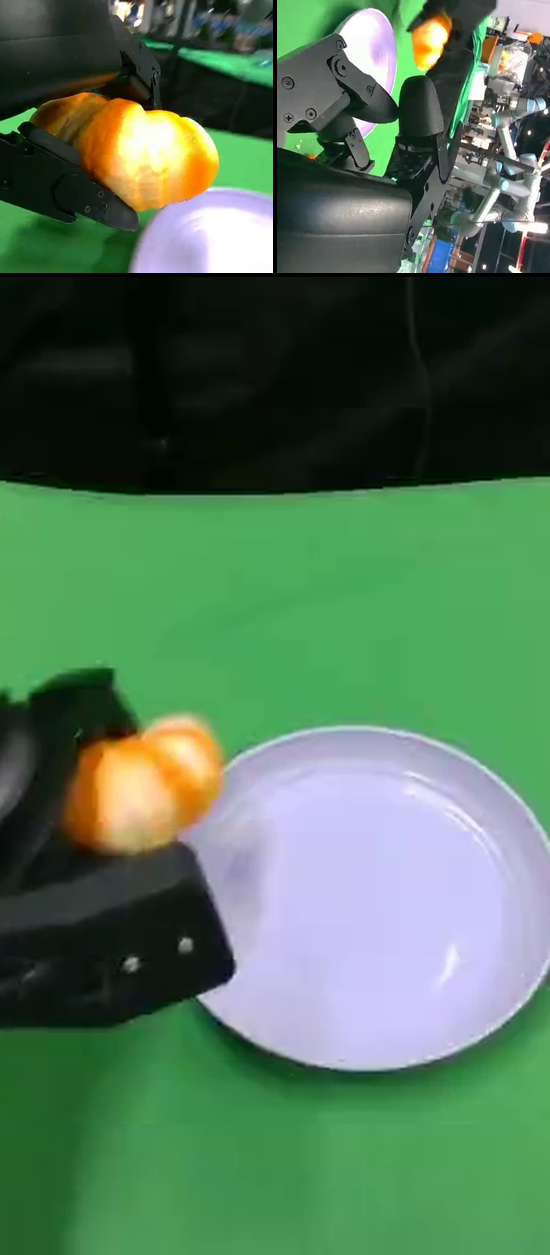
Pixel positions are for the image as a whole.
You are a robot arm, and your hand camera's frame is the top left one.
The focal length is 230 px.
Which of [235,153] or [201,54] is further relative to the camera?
[201,54]

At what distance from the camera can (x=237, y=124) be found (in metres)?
0.771

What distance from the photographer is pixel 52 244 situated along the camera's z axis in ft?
0.514

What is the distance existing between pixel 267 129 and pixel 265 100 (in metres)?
0.097

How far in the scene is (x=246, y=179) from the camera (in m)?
0.287

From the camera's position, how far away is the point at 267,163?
13.38 inches

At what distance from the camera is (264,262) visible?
171 millimetres

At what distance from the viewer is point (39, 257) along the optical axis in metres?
0.145

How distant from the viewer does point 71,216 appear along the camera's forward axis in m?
0.091

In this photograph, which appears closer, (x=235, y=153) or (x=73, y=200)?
(x=73, y=200)

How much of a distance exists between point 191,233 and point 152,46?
0.833 meters

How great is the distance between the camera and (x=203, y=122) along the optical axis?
841 millimetres

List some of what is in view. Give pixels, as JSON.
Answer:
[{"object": "bread", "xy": [140, 150]}]

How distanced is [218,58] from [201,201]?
0.695 metres

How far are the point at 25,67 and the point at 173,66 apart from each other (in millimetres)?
849

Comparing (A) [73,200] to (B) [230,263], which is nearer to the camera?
(A) [73,200]

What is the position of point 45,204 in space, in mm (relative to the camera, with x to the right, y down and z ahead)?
(-35, 26, 84)

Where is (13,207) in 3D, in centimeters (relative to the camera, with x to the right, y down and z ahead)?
(-10.3, 6.0, 18.1)
